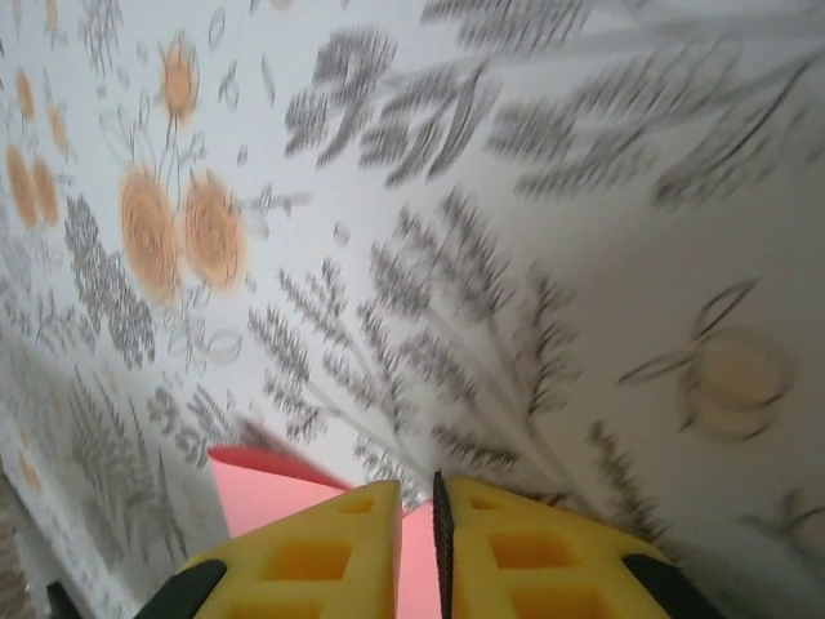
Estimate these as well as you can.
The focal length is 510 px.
Q: What's the sideways correction so the jaws line up with the pink paper sheet at column 264, row 486, in inches?
A: Left: 1.6 inches
Q: The pink paper sheet at column 264, row 486: still ahead of the fingertips after they advance 3 inches in the direction they face? (Y/N)
A: N
